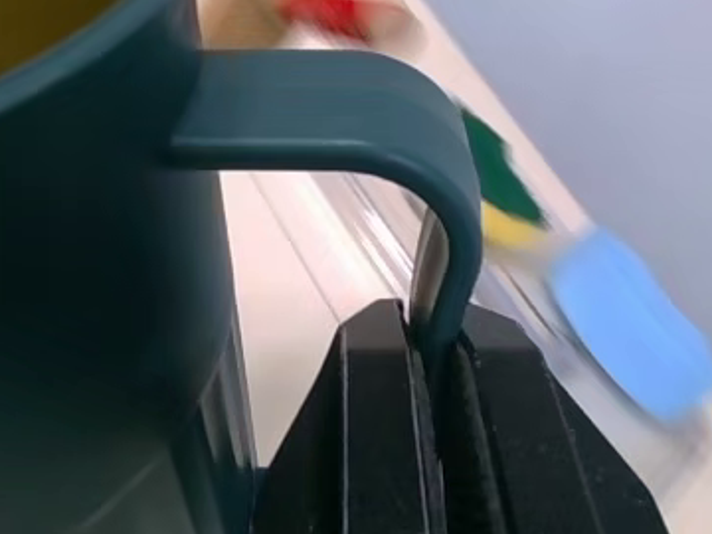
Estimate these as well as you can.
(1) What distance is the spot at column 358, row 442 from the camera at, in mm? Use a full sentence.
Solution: The spot at column 358, row 442 lies at roughly 66 mm from the camera.
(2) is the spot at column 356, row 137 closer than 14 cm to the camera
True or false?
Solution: true
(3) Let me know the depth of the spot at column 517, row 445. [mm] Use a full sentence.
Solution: In this image, the depth of the spot at column 517, row 445 is roughly 67 mm.
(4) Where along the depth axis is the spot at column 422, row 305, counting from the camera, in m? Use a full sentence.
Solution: The spot at column 422, row 305 is at a depth of 0.082 m.
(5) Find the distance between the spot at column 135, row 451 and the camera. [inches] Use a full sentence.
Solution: The camera sees the spot at column 135, row 451 at a depth of 3.1 in.
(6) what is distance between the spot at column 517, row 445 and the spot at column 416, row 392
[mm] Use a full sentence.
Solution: Going straight from the spot at column 517, row 445 to the spot at column 416, row 392 covers 11 mm.
